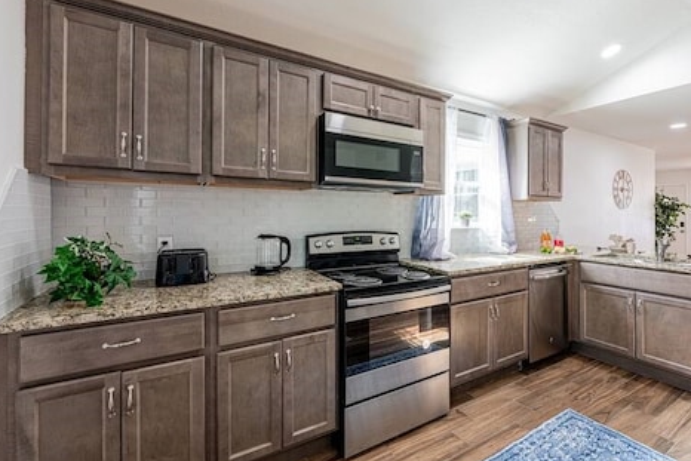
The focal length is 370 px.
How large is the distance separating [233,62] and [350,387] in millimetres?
1910

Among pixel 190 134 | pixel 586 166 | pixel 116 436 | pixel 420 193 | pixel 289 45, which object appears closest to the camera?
pixel 116 436

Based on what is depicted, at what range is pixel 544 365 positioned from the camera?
3166mm

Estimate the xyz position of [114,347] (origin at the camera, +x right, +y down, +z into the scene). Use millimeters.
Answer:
(-911, 468, 1597)

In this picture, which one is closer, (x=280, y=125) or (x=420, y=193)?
(x=280, y=125)

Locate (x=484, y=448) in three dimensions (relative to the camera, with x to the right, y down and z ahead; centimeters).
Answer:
(82, 127, 210)

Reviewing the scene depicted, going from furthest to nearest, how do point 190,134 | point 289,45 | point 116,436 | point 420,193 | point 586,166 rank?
point 586,166 → point 420,193 → point 289,45 → point 190,134 → point 116,436

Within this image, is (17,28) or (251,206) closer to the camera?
(17,28)

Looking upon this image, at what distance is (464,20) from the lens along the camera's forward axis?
2.48 m

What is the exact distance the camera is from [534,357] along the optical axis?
10.0 feet

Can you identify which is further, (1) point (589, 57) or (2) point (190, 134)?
(1) point (589, 57)

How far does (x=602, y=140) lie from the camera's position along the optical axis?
15.3ft

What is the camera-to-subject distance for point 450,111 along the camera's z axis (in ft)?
10.8

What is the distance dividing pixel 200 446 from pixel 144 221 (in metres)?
1.25

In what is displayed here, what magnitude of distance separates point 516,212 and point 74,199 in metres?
3.76

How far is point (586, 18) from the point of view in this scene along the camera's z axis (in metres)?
2.59

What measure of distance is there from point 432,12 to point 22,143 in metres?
2.32

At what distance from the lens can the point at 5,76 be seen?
154 centimetres

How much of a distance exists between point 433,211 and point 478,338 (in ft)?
3.58

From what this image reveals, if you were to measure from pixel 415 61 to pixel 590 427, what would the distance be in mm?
2841

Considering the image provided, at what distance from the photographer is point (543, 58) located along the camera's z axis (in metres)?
2.98

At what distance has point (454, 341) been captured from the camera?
102 inches

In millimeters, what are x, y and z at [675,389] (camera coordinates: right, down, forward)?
(2584, 1239, 2641)
